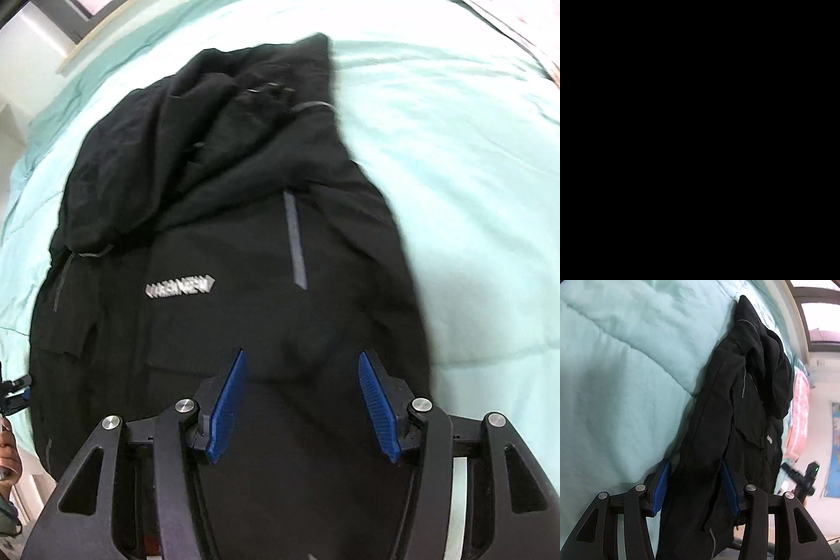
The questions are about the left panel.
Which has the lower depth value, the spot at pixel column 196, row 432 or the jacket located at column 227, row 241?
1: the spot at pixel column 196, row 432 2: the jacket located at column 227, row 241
1
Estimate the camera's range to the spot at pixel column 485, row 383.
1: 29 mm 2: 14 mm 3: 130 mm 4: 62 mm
3
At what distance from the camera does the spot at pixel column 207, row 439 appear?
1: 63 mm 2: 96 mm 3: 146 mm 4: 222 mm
1
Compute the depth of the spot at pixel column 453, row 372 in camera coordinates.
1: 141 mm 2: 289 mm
1
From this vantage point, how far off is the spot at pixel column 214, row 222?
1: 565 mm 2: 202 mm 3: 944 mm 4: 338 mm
2
